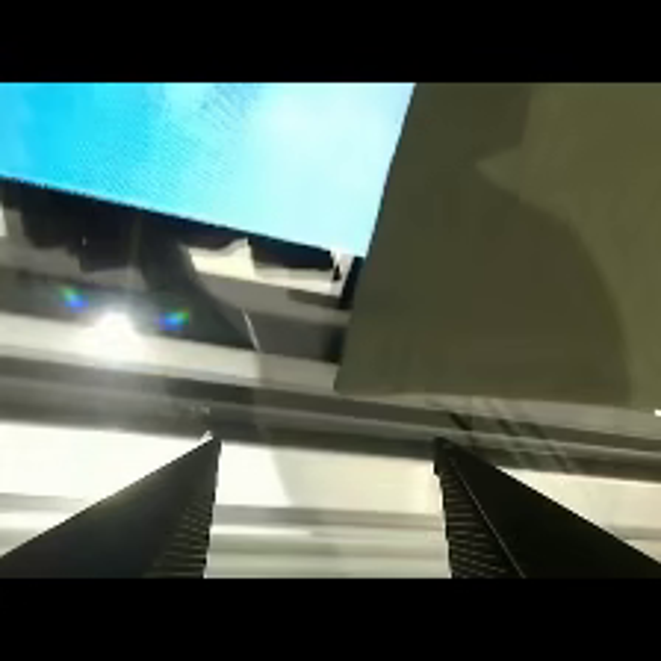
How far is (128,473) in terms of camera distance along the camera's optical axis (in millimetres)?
275

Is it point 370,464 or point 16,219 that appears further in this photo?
point 370,464

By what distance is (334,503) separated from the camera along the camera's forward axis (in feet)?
1.00

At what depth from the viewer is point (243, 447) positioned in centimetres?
28.0

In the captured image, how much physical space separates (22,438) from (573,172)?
21.9cm

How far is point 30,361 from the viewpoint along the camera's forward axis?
0.24 m

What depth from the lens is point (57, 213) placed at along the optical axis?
0.22 meters

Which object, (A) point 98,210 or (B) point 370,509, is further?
(B) point 370,509

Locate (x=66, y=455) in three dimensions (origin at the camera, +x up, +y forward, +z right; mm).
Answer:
(-43, 265, -90)

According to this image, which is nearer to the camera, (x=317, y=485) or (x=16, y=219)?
(x=16, y=219)

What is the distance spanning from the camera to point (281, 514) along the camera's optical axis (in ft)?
0.99

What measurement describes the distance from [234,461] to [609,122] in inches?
7.29

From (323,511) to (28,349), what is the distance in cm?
14.1

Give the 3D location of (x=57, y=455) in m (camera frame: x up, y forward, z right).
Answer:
(-0.043, 0.264, -0.093)

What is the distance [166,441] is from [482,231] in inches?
5.54

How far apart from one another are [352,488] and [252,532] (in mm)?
47

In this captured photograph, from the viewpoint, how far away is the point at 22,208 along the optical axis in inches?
8.49

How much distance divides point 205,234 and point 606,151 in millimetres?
143

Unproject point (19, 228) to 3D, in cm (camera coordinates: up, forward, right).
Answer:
(3.5, 21.9, -8.9)

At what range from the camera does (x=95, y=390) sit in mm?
253

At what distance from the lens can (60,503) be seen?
0.27 m
